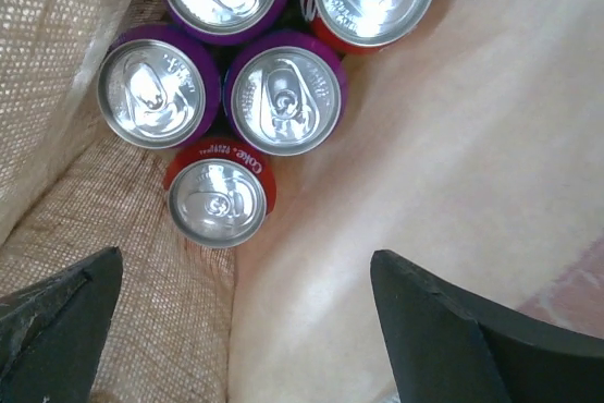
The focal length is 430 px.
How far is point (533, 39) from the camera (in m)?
0.156
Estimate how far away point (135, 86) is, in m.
0.211
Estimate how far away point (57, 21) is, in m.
0.136
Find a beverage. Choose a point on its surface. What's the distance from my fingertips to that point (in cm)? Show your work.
Where the fingertips would meet: pixel (246, 251), depth: about 14.9 cm
Beverage: pixel (159, 83), depth: about 21.0 cm
Ahead = object depth - fingertip depth = 21.0 - 14.9 = 6.1 cm
Right of the fingertips: about -4.4 cm
Down from the fingertips: about -7.4 cm
Distance = sqrt(ahead^2 + right^2 + down^2) = sqrt(6.1^2 + (-4.4)^2 + (-7.4)^2) = 10.6 cm
